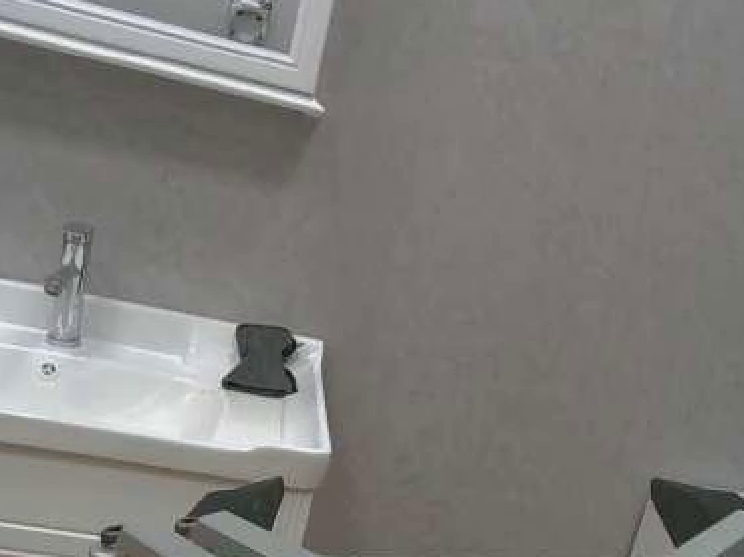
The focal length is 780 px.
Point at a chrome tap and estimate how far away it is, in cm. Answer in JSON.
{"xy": [68, 280], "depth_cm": 113.5}
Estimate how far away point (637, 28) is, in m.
1.265
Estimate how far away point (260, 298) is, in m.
1.280
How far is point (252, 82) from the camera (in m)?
1.096
